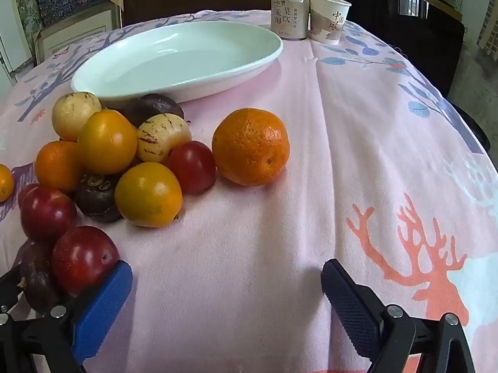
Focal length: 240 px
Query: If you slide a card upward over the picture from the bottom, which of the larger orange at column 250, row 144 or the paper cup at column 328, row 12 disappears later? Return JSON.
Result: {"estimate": "the paper cup"}
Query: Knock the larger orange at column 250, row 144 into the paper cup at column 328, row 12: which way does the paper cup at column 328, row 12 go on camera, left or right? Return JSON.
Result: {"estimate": "right"}
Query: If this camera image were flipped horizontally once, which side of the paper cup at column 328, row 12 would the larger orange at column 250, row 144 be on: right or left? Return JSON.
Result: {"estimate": "right"}
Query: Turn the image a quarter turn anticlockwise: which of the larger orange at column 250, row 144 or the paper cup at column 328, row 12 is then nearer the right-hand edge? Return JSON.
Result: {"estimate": "the larger orange"}
